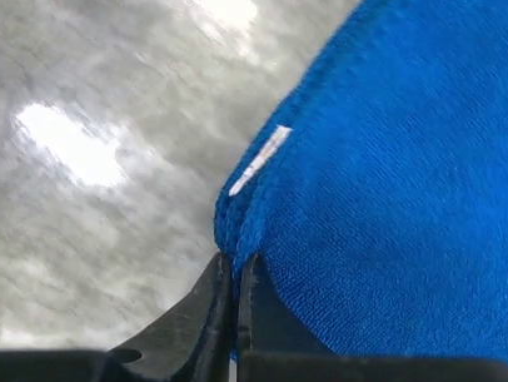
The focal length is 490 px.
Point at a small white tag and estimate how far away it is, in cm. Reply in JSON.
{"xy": [280, 133], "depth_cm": 13.8}
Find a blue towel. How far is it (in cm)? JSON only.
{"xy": [444, 202], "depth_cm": 14.5}
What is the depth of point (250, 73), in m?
0.142
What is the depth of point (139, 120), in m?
0.143
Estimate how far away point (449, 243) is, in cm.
14.8
